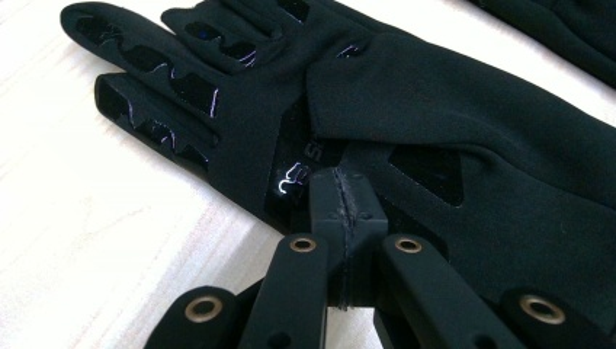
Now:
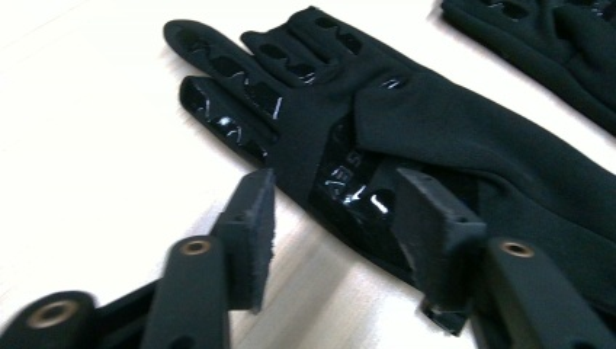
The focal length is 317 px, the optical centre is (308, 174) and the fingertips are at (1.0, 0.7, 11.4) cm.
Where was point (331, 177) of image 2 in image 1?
[287, 178]
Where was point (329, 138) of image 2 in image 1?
[280, 131]
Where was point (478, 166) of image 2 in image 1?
[458, 139]
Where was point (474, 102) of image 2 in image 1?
[448, 61]
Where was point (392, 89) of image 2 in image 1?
[350, 58]
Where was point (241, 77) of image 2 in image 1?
[166, 70]
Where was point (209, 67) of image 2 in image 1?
[124, 61]
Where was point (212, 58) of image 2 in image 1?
[126, 50]
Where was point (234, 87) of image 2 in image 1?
[158, 84]
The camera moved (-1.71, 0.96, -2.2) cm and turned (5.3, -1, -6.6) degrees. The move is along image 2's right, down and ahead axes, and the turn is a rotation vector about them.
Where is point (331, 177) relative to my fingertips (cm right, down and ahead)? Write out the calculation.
Match in image 1: (287, 178)
Lens distortion: small
Corrected for the turn = (287, 178) rotated by (-5.3, 1, 6.6) degrees = (290, 205)
Disparity in x = 290 - 331 = -41 px
Pixels from centre = 290 - 308 = -18 px
Depth = (focal length * move right - pixels from centre * move ahead) / disparity = (317 * (-1.71) - (-18) * (-2.2)) / (-41) = (-542.07 - 39.6) / (-41) = -581.67 / (-41) = 14.2 cm
Right of the camera = (x - centre x) * depth / focal length = (331 - 308) * 14.2 / 317 = 1.0 cm
Down from the camera = (y - centre y) * depth / focal length = (177 - 174) * 14.2 / 317 = 0.1 cm
Offset = (right, down, depth) - fingertips = (1.0, 0.1, 14.2) - (1.0, 0.7, 11.4) = (0.0, -0.6, 2.8) cm
Would the fingertips close on that exact spot? no
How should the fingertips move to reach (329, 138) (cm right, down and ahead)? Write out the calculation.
Match in image 1: (280, 131)
Lens distortion: small
Corrected for the turn = (280, 131) rotated by (-5.3, 1, 6.6) degrees = (289, 158)
Disparity in x = 289 - 329 = -40 px
Pixels from centre = 289 - 308 = -19 px
Depth = (focal length * move right - pixels from centre * move ahead) / disparity = (317 * (-1.71) - (-19) * (-2.2)) / (-40) = (-542.07 - 41.8) / (-40) = -583.87 / (-40) = 14.6 cm
Right of the camera = (x - centre x) * depth / focal length = (329 - 308) * 14.6 / 317 = 1.0 cm
Down from the camera = (y - centre y) * depth / focal length = (138 - 174) * 14.6 / 317 = -1.7 cm
Offset = (right, down, depth) - fingertips = (1.0, -1.7, 14.6) - (1.0, 0.7, 11.4) = (0.0, -2.4, 3.2) cm
Would the fingertips close on that exact spot? no
